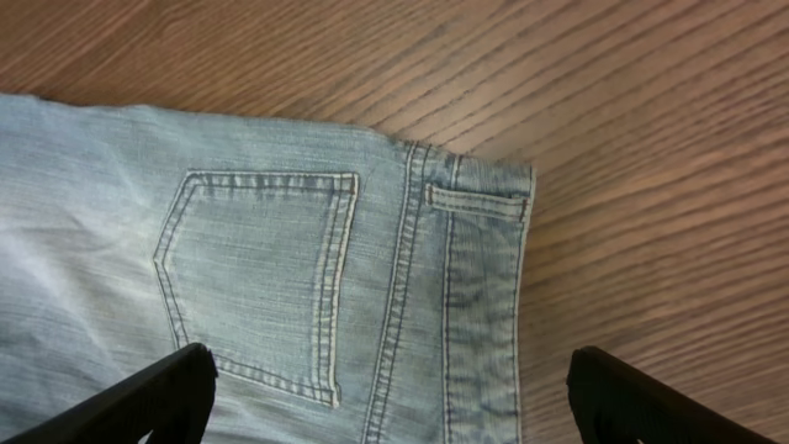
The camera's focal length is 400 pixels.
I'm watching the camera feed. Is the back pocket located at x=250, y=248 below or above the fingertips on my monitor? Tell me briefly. The back pocket located at x=250, y=248 appears above the fingertips in the image.
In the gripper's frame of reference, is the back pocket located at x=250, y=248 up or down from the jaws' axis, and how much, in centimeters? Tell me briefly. The gripper should go 4.8 centimetres down.
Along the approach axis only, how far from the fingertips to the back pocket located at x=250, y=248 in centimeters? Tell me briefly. The back pocket located at x=250, y=248: 14.7 centimetres.
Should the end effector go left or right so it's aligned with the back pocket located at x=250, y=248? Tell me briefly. Should be left.
